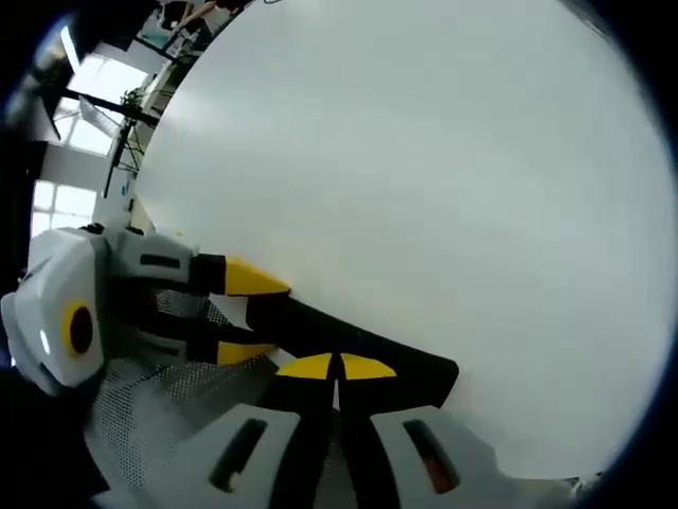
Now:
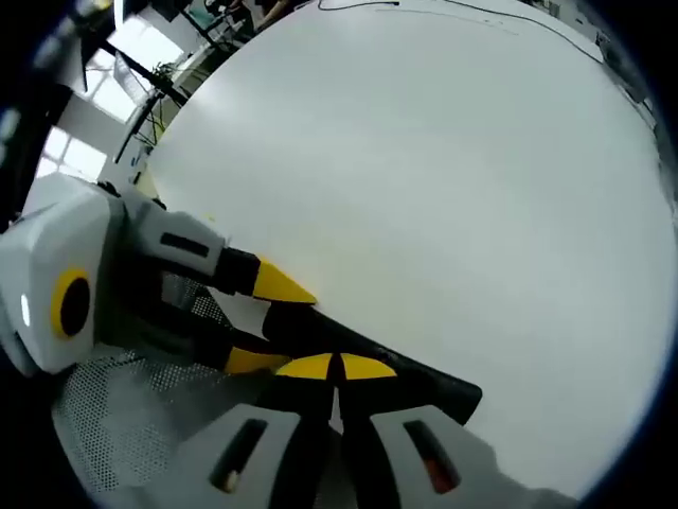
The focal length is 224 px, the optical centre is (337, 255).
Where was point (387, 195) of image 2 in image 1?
[342, 176]
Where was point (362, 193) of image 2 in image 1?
[319, 178]
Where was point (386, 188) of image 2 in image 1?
[340, 169]
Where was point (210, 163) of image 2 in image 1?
[188, 176]
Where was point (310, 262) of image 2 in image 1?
[282, 253]
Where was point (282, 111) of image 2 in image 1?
[243, 113]
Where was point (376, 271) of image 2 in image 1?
[340, 252]
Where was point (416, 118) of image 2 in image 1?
[365, 92]
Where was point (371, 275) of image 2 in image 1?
[336, 256]
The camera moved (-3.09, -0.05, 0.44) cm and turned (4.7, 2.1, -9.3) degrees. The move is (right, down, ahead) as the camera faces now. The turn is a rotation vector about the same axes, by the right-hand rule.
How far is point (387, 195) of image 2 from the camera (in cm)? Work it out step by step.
Same point in image 1: (342, 176)
Lens distortion: small
With the camera's turn undone = (342, 176) rotated by (-4.7, -2.1, 9.3) degrees = (345, 197)
Disparity in x = 345 − 387 = -42 px
Pixels from centre = 345 − 337 = 8 px
Depth = (focal length × move right − pixels from centre × move ahead) ÷ disparity = (224 × (-3.09) − 8 × 0.44) ÷ (-42) = (-692.16 − 3.52) ÷ (-42) = -695.68 ÷ (-42) = 16.6 cm
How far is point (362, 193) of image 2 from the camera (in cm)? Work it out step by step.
Same point in image 1: (319, 178)
Lens distortion: small
With the camera's turn undone = (319, 178) rotated by (-4.7, -2.1, 9.3) degrees = (322, 195)
Disparity in x = 322 − 362 = -40 px
Pixels from centre = 322 − 337 = -15 px
Depth = (focal length × move right − pixels from centre × move ahead) ÷ disparity = (224 × (-3.09) − (-15) × 0.44) ÷ (-40) = (-692.16 − (-6.6)) ÷ (-40) = -685.56 ÷ (-40) = 17.1 cm
